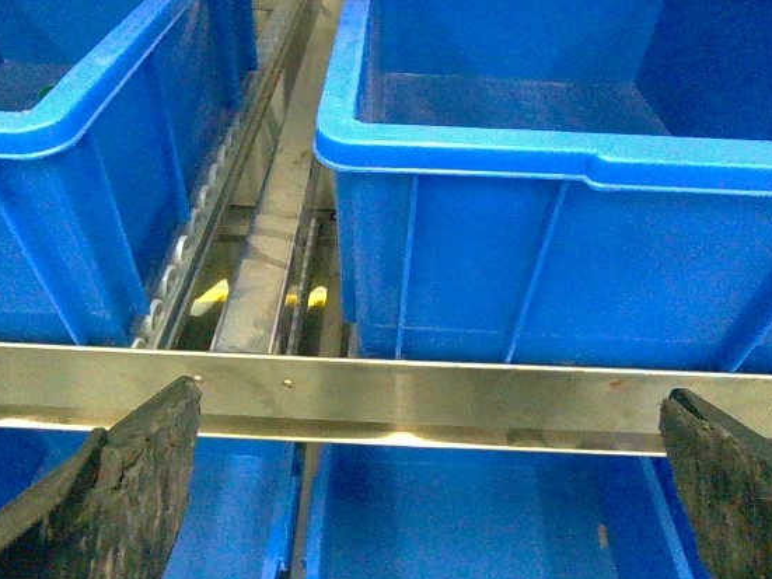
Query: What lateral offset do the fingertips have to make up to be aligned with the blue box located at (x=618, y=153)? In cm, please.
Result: right by 8.6cm
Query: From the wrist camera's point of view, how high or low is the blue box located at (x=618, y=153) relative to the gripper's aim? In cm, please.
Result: up by 0.3cm
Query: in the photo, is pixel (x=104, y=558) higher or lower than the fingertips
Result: lower
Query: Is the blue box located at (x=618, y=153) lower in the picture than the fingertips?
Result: no
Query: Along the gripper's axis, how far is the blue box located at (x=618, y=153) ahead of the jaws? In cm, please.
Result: 13.3cm
